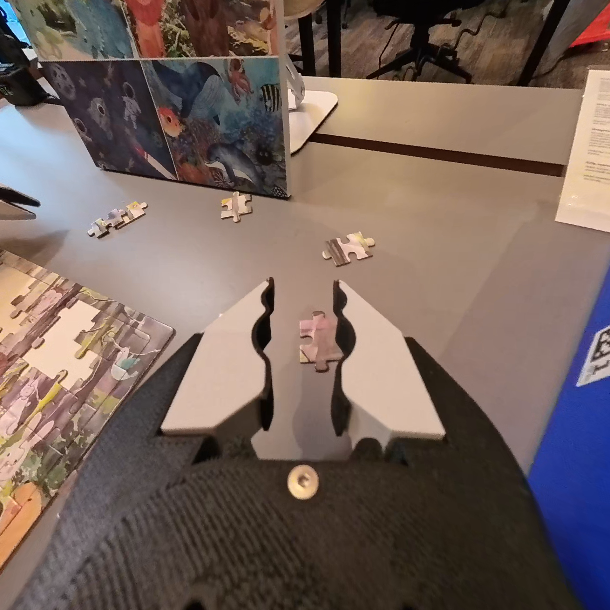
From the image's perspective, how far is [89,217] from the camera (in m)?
0.312

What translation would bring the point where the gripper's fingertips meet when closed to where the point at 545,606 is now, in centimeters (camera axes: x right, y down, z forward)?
(3.5, 5.8, -11.6)

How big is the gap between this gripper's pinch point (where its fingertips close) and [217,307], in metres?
0.102

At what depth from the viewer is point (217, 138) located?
0.869 feet

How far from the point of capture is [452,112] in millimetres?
320

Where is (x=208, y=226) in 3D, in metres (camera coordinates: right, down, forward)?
(-0.104, -0.085, 0.275)

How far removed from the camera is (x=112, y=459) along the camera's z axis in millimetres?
57

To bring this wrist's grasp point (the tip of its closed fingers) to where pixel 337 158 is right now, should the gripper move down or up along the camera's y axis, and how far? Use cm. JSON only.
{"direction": "up", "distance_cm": 16.1}

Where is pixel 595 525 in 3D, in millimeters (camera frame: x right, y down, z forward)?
(100, 76, 88)

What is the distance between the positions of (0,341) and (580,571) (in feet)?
1.307

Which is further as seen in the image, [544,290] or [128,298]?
[128,298]

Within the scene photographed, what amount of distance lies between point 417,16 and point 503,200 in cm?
191.8

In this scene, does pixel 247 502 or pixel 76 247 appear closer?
pixel 247 502

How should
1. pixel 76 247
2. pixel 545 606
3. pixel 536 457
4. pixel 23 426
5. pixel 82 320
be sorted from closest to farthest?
1. pixel 545 606
2. pixel 536 457
3. pixel 23 426
4. pixel 82 320
5. pixel 76 247

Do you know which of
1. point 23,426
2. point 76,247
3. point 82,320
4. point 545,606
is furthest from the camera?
point 76,247

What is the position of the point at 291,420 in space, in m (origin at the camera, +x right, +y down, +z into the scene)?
(-0.009, 0.076, 0.168)

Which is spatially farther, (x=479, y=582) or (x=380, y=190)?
(x=380, y=190)

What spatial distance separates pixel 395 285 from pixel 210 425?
18.0cm

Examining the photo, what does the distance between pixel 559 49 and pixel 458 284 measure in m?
2.124

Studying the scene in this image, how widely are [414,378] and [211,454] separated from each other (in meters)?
0.059

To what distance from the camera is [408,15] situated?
139.4 centimetres

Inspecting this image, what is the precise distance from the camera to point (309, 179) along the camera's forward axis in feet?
0.961

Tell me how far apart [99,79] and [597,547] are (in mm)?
490

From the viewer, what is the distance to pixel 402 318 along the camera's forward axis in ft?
0.634

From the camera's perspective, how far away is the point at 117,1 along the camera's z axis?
22.1 cm

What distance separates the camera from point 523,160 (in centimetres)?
26.0

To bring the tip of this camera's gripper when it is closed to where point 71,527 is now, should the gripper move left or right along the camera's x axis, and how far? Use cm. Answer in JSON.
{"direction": "left", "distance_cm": 4.3}
